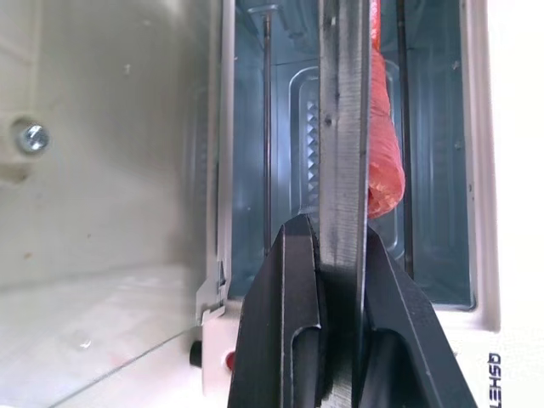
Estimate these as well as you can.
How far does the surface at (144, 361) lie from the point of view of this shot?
Depth: 19.8 centimetres.
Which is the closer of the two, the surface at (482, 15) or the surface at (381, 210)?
The surface at (381, 210).
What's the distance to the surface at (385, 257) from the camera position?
Approximately 7.1 centimetres.
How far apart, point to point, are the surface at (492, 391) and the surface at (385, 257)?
Looks like 15.0 centimetres.
